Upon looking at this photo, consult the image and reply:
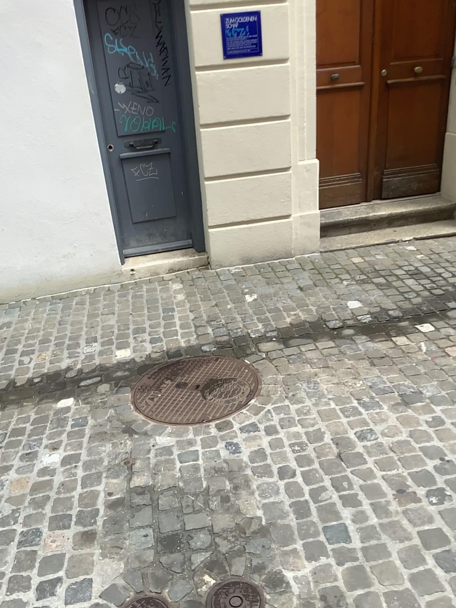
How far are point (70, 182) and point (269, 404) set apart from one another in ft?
7.44

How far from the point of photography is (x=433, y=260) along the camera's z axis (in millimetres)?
4375

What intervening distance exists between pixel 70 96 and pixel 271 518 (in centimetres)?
304

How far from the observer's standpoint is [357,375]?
116 inches

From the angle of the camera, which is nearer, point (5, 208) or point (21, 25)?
point (21, 25)

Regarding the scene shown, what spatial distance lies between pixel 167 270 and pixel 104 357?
1214 mm

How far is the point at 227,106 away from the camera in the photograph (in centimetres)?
398

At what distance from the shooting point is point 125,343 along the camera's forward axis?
3541 millimetres

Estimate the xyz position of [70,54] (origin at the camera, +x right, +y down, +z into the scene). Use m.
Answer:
(-1.04, -1.65, 3.67)

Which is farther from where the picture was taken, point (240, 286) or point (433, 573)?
point (240, 286)

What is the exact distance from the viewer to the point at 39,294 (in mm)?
4259

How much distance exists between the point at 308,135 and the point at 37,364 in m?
2.59

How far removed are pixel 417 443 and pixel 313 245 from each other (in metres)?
2.50

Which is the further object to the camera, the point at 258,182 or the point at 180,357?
the point at 258,182

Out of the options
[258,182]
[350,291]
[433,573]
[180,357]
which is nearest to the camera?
[433,573]

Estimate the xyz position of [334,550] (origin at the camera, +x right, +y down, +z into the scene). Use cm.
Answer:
(37, 85, 191)

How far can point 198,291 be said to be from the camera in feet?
13.5

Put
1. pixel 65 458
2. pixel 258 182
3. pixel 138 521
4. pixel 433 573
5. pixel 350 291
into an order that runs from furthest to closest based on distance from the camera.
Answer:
pixel 258 182
pixel 350 291
pixel 65 458
pixel 138 521
pixel 433 573

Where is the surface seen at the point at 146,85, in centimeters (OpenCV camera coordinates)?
(-60, -160, 409)

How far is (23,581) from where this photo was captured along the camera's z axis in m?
1.91

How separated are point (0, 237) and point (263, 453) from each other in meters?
2.70

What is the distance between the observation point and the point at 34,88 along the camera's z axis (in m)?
3.71

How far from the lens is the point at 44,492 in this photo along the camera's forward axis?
2.32 meters
